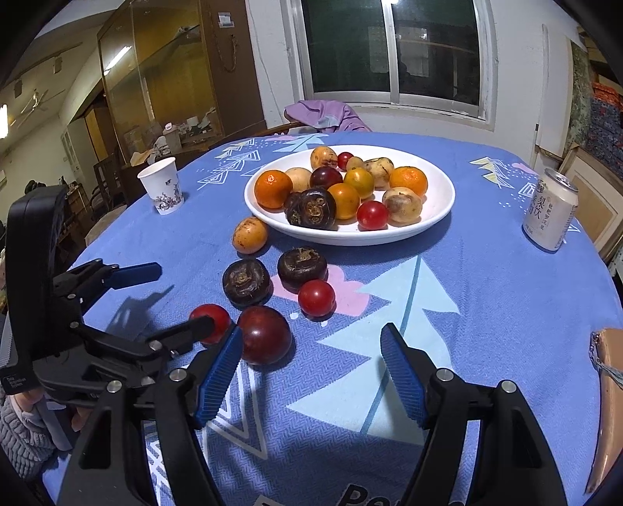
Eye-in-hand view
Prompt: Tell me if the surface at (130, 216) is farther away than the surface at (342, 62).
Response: No.

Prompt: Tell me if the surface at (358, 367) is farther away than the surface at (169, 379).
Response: Yes.

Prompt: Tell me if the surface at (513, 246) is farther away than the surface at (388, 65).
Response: No.

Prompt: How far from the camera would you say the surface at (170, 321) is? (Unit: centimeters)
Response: 19.0 cm.

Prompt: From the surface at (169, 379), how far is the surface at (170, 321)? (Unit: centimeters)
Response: 14.6 cm.

